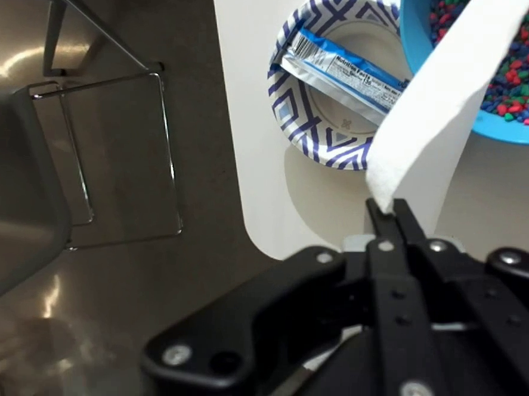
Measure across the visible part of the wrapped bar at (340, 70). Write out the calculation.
True span: about 3.9 cm
Edges: (327, 95), (351, 52)
Span in the image = sqrt((351 - 327)^2 + (95 - 52)^2) = 49 px
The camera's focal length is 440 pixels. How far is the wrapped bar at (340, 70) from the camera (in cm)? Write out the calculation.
Depth = focal length * true span / span in the image = 440 * 3.9 / 49 = 35.0 cm
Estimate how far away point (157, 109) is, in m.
1.382
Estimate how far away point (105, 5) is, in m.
1.374
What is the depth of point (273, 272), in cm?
11.3
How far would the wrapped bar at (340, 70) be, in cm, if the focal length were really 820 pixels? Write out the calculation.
Depth = focal length * true span / span in the image = 820 * 3.9 / 49 = 65.3 cm
